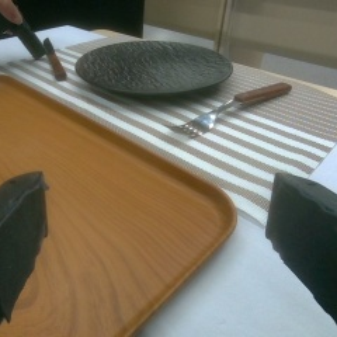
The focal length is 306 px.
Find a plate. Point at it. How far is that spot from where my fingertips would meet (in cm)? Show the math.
Where the fingertips would meet: pixel (152, 186), depth: about 11.2 cm
Plate: pixel (155, 66), depth: about 43.5 cm
Forward = object depth - fingertip depth = 43.5 - 11.2 = 32.3 cm
Right of the fingertips: about 2.9 cm
Down from the fingertips: about -15.2 cm
Distance = sqrt(forward^2 + right^2 + down^2) = sqrt(32.3^2 + 2.9^2 + (-15.2)^2) = 35.8 cm
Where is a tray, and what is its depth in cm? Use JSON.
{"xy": [97, 196], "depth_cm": 23.2}
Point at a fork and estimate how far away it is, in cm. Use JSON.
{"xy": [260, 94], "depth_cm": 35.6}
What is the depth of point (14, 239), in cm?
7.2
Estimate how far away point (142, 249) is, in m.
0.19
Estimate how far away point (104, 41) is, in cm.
58.6
